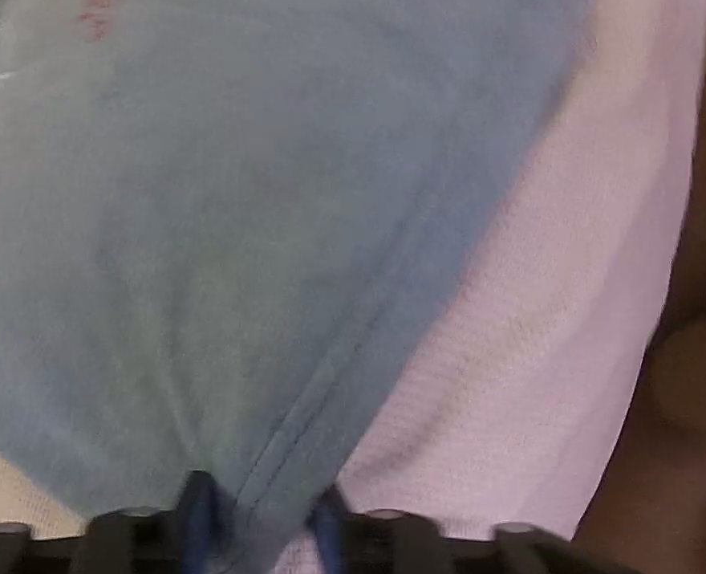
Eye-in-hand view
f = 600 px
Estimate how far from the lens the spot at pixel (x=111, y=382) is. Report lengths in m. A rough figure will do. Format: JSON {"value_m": 0.15}
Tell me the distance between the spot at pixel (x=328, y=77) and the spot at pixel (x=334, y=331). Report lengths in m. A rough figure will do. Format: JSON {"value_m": 0.07}
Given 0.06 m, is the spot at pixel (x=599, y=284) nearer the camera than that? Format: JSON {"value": false}
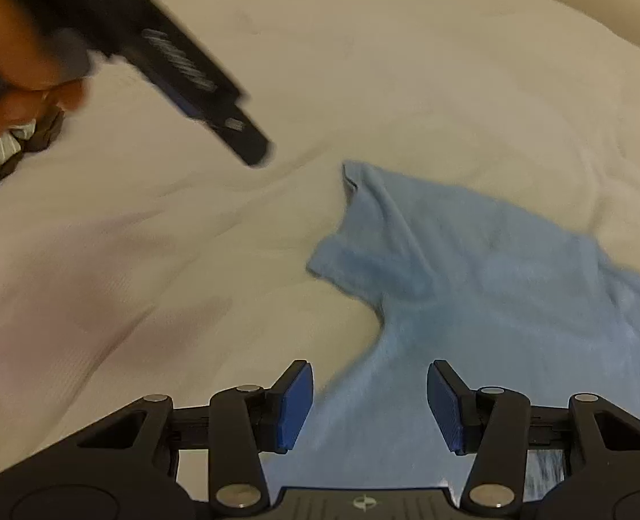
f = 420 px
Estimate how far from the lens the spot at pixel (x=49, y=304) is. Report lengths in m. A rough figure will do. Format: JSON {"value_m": 0.32}
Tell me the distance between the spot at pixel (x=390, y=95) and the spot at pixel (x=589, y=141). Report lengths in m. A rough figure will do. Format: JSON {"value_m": 0.28}
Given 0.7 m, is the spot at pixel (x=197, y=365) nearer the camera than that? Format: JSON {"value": true}
